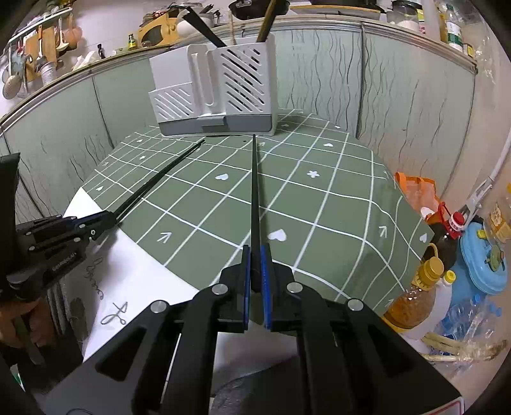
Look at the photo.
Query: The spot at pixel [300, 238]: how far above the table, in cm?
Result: approximately 0.0 cm
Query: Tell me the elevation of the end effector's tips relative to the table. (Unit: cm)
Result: approximately 1.9 cm
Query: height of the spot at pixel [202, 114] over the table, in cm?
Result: approximately 4.1 cm
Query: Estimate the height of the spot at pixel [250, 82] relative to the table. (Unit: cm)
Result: approximately 9.3 cm
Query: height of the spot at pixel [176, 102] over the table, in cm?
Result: approximately 7.3 cm
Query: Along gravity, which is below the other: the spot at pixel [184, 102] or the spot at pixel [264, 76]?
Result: the spot at pixel [184, 102]
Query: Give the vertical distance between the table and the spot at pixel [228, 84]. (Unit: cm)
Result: approximately 9.3 cm
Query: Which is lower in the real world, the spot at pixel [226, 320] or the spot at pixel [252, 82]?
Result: the spot at pixel [226, 320]
